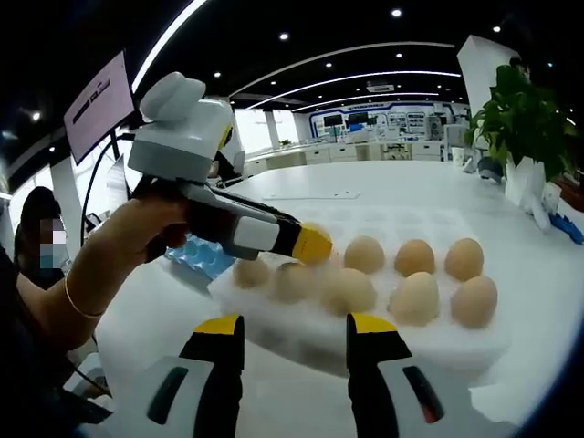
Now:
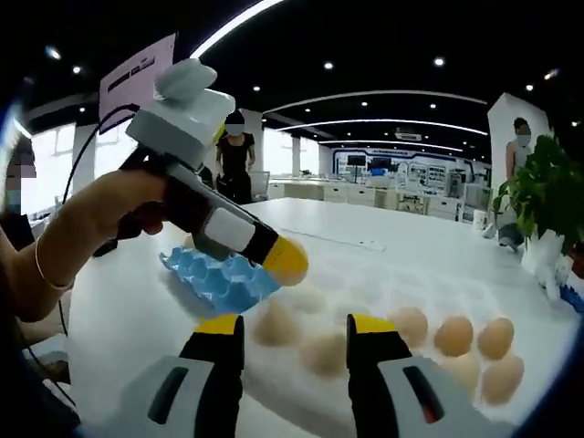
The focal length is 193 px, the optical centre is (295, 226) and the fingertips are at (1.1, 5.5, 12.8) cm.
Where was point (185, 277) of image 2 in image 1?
[195, 265]
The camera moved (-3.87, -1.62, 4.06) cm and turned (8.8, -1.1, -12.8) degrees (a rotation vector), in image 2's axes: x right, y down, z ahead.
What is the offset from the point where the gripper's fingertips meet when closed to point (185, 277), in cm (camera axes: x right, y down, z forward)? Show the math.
Same point in image 1: (195, 265)
Lens distortion: too large to triangulate
Depth by eye ≈ 22.1 cm
Right of the camera ≈ -14.6 cm
Down from the camera ≈ 6.9 cm
From the fingertips = (right, down, depth) - fingertips = (-14.6, 6.9, 22.1) - (1.1, 5.5, 12.8) = (-15.7, 1.4, 9.3) cm
If I closed now, would that point be between the fingertips? no
